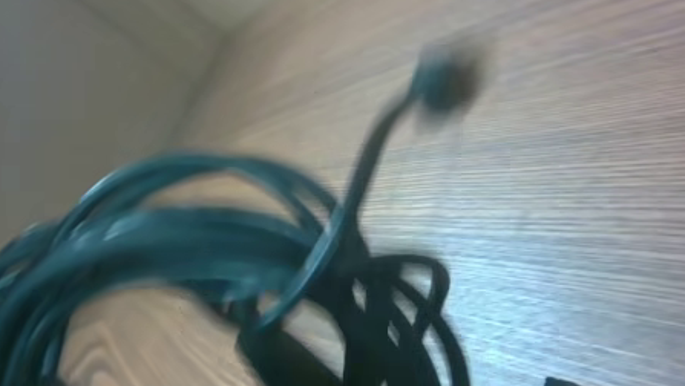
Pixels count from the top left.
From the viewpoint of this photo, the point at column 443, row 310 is 0.263 metres away.
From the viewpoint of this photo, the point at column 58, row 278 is 0.099 metres away.
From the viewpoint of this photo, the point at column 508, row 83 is 0.314 metres away.
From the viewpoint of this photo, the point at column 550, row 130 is 0.272 metres away.
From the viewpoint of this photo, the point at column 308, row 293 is 0.094 metres away.
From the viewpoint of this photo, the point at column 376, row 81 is 0.434 metres away.
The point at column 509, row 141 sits 0.290 metres from the camera.
